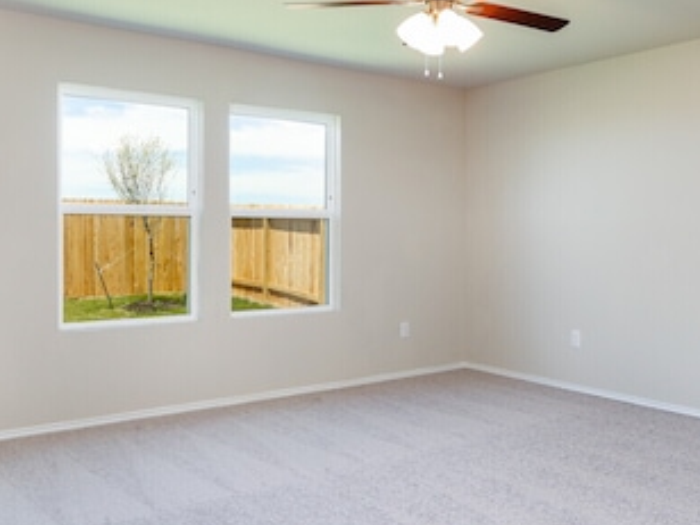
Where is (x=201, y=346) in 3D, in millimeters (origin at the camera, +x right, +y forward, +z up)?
(-919, 4958, -535)

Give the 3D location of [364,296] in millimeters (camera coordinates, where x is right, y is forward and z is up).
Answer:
(136, 5588, -254)

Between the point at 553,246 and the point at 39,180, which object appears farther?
the point at 553,246

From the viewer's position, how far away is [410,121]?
226 inches

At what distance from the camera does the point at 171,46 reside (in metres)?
4.77

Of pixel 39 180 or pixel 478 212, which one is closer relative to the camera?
pixel 39 180

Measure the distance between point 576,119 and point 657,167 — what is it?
0.78 meters

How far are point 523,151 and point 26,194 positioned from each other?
3316mm

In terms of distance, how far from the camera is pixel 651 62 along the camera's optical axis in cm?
451

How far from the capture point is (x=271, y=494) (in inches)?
130

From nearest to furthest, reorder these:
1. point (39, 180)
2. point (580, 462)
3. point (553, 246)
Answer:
point (580, 462) < point (39, 180) < point (553, 246)

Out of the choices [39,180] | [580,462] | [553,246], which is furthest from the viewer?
[553,246]

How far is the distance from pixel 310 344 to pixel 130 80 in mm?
2091

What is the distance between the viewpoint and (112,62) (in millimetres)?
4600

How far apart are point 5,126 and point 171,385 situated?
1765 mm

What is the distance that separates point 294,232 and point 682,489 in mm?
3209

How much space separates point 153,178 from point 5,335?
4.00 ft

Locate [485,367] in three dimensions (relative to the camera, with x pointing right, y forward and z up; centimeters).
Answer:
(111, 590, -85)

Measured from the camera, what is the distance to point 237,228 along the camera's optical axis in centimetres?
513

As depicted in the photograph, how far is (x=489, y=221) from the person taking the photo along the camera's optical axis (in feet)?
19.1

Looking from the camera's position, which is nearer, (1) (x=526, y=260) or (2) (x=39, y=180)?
(2) (x=39, y=180)

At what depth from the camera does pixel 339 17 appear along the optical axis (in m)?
4.05

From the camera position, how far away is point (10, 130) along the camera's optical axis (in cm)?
435
